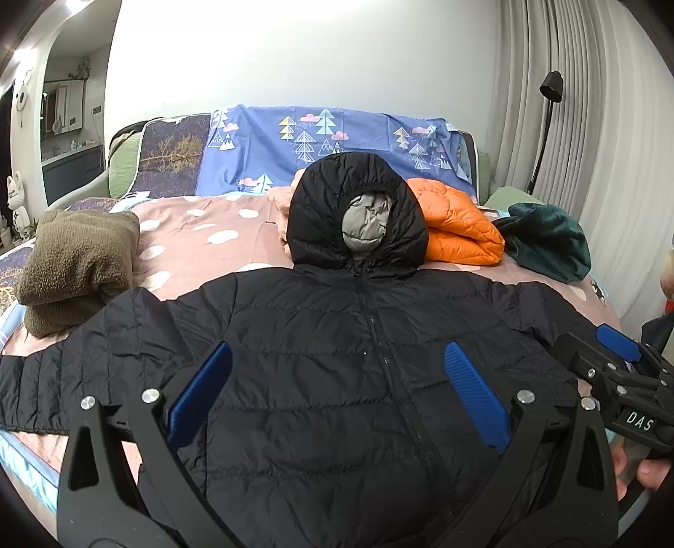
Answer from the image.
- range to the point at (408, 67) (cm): 119.8
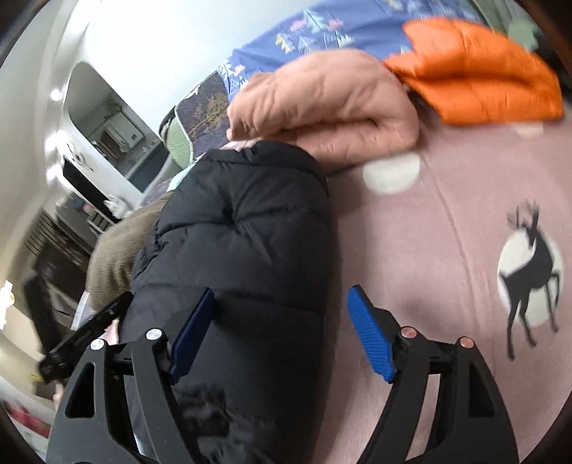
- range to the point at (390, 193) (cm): 20.5
